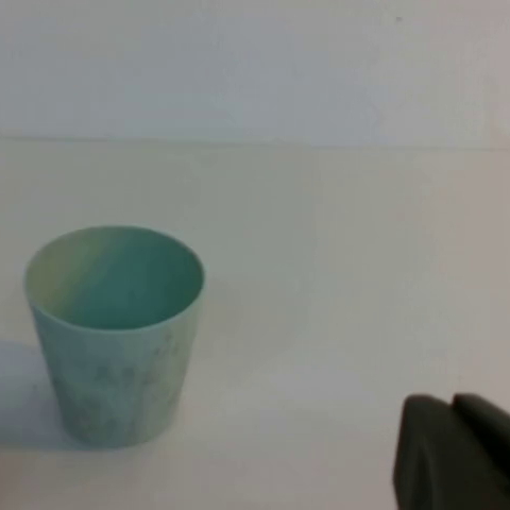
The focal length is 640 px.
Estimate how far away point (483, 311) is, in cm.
43.6
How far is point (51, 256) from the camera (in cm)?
29.8
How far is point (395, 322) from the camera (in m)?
0.42
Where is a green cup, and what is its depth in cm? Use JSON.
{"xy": [114, 333], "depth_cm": 25.7}
